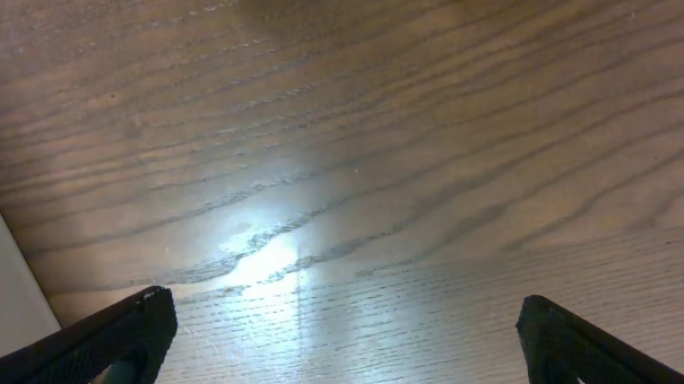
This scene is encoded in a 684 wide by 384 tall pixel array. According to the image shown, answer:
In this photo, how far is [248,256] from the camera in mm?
199

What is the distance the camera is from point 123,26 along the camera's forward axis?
0.518 ft

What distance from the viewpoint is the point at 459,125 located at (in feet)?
0.564

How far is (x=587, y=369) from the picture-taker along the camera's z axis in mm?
70

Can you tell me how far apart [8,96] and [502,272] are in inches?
10.27

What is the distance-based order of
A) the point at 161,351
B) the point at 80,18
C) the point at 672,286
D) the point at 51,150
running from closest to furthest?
the point at 161,351
the point at 80,18
the point at 51,150
the point at 672,286

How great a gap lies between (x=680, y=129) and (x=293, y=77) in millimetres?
184

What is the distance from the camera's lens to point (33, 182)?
185mm

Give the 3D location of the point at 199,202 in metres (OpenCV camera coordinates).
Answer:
(-0.073, 0.005, 0.188)

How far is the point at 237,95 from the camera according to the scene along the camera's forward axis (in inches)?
6.61

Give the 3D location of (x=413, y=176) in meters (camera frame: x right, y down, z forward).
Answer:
(0.035, -0.008, 0.181)

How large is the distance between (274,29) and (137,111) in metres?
0.075

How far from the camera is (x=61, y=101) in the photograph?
170 mm

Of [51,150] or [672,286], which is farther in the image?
[672,286]

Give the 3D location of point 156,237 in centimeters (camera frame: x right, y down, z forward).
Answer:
(-9.9, 2.4, 19.5)

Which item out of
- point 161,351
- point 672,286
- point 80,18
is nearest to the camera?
point 161,351

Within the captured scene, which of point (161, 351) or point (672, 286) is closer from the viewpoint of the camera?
point (161, 351)

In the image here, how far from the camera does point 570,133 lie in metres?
0.172

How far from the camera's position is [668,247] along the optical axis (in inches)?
7.63

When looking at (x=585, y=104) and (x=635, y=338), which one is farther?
(x=635, y=338)

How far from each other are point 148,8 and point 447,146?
0.146 metres

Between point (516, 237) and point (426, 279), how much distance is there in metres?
0.052

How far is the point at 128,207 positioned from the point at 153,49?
81 mm
